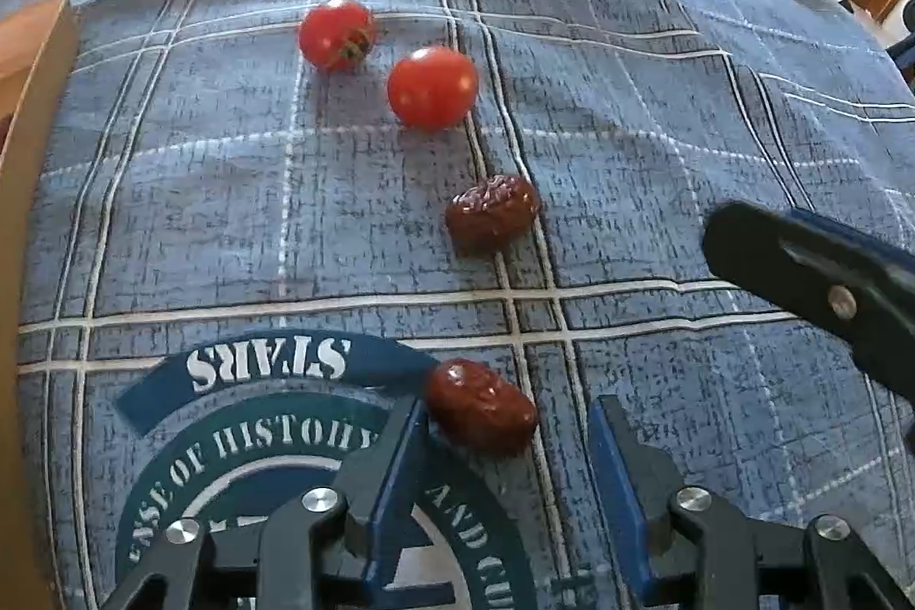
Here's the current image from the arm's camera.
How long does the dark red date seen at 475,405 measure from end to end? (Unit: millimeters)
31
Need depth of the tomato seen at 433,85 from the camera. (Unit: millimeters)
157
Can you tell whether the dark red date seen at 475,405 is broader than 10 millimeters?
yes
How much distance separates the camera from the dark red date seen at 475,405? (Unit: millimeters)
117
